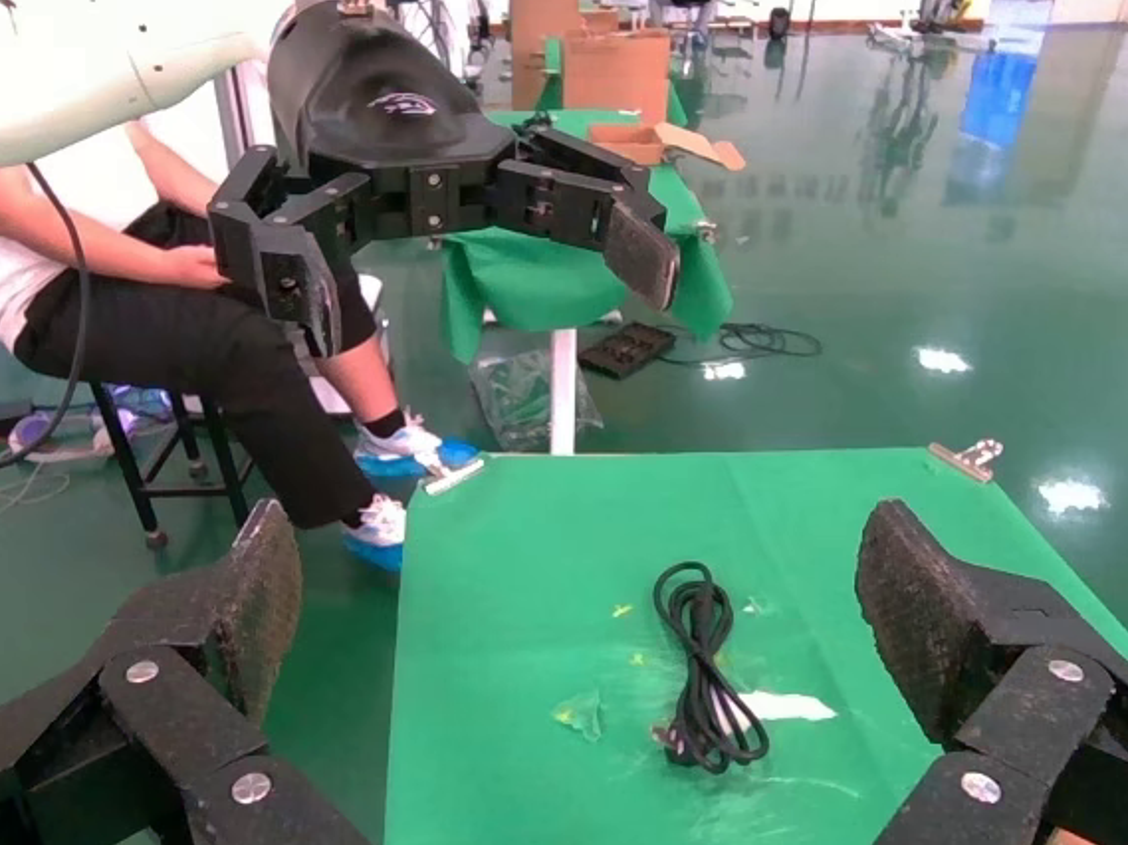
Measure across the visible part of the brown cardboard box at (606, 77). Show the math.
Real size: about 35.9 cm
Edges: (564, 77), (667, 77)
Size in pixels = 667 - 564 = 103 px
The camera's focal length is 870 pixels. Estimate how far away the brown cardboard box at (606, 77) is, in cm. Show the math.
Distance from the camera = focal length * real size / size in pixels = 870 * 35.9 / 103 = 303.2 cm
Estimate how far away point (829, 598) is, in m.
0.78
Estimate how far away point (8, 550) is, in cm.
190.6
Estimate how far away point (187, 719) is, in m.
0.09
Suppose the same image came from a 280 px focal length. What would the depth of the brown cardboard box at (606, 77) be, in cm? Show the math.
Distance from the camera = focal length * real size / size in pixels = 280 * 35.9 / 103 = 97.6 cm
